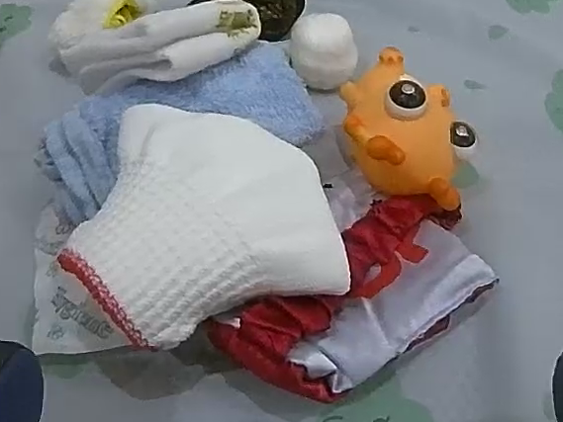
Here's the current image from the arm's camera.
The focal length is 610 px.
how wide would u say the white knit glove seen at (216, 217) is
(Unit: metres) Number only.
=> 0.090
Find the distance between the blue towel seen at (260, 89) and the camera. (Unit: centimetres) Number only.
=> 25.2
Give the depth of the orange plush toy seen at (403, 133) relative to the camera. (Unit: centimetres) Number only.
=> 23.6
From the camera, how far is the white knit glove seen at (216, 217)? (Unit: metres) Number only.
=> 0.192
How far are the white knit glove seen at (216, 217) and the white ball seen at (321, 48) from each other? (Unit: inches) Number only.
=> 6.2
